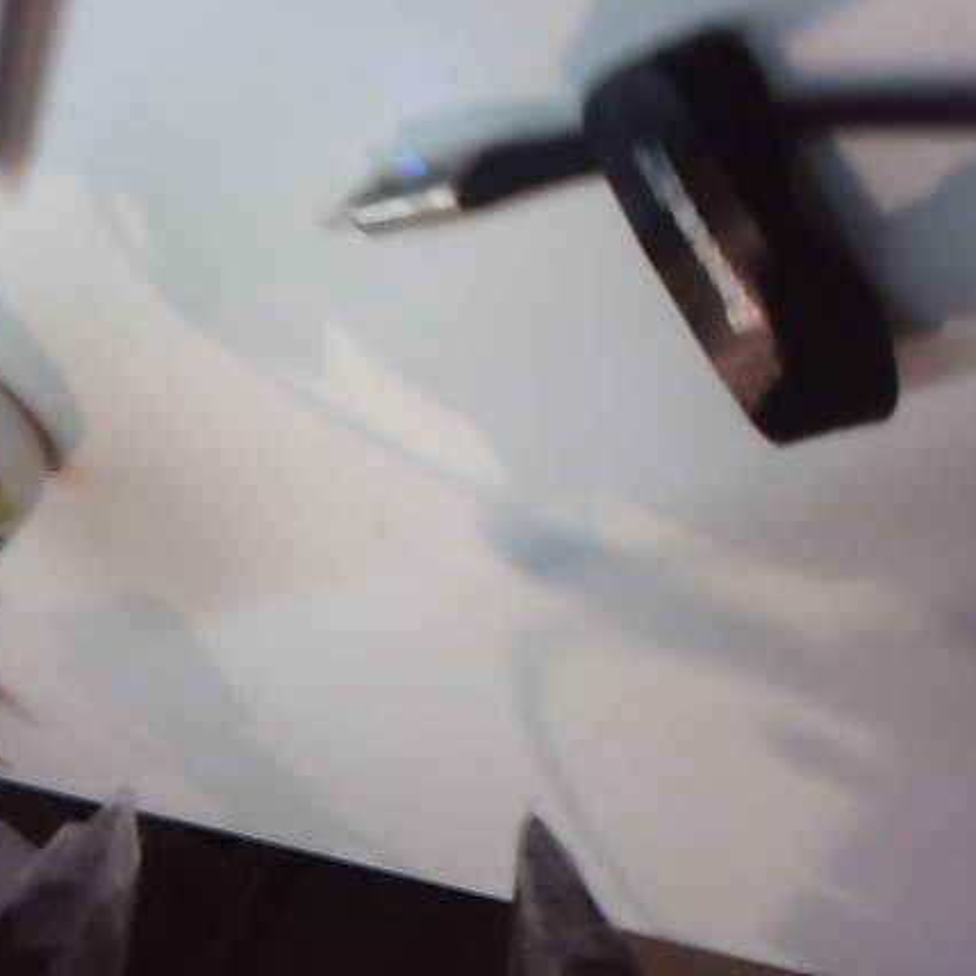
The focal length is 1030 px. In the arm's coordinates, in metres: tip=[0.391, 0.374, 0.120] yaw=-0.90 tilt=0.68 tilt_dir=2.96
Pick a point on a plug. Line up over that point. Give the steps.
Plug: pixel (460, 183)
Spot straight below the gripper: (662, 310)
Offset right in the picture ≈ -0.026 m
Offset up in the picture ≈ 0.013 m
Picture right, in the arm's axes = (cos(yaw), sin(yaw)) = (cos(-0.90), sin(-0.90)) = (0.622, -0.783)
Picture up, in the arm's axes = (-sin(yaw), cos(yaw)) = (0.783, 0.622)
Move = offset right * picture right + offset up * picture up = -0.026 * (0.622, -0.783) + 0.013 * (0.783, 0.622) = (-0.006, 0.028) m
Target = tip + move = (0.391, 0.374) + (-0.006, 0.028) = (0.385, 0.402) m
Distance to move = sqrt((-0.006)^2 + 0.028^2) = 0.029 m
Lined up to begin with (within 0.02 m)? 0.029 >= 0.02, so no
